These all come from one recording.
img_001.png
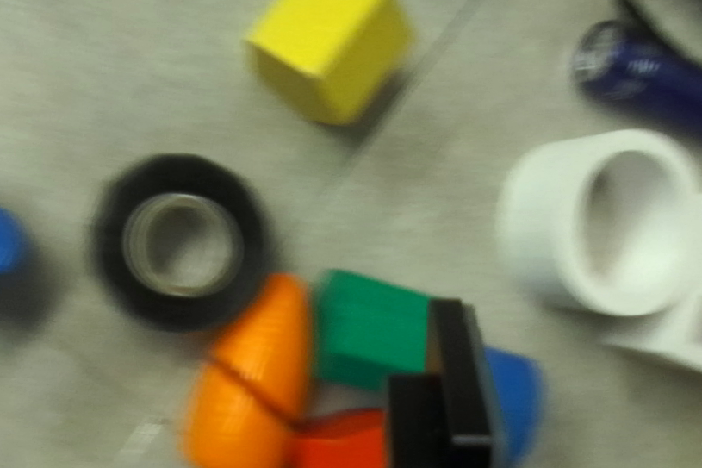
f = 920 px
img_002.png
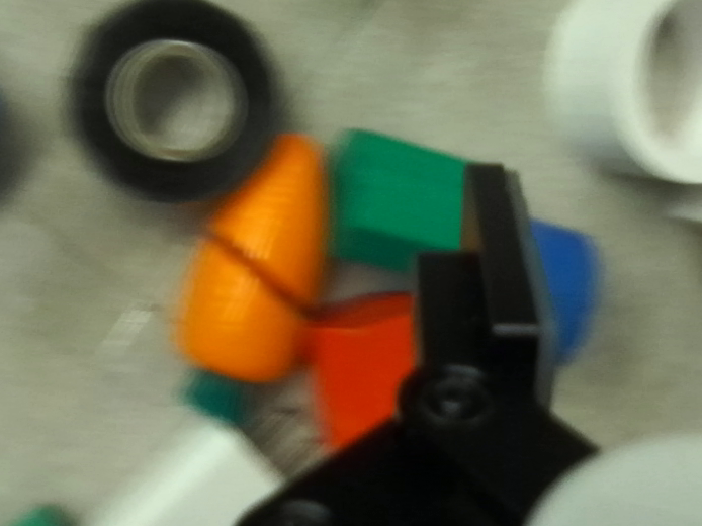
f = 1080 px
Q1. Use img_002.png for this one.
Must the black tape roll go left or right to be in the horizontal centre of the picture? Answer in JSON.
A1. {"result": "right"}

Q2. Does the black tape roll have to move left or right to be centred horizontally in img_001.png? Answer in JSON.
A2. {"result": "right"}

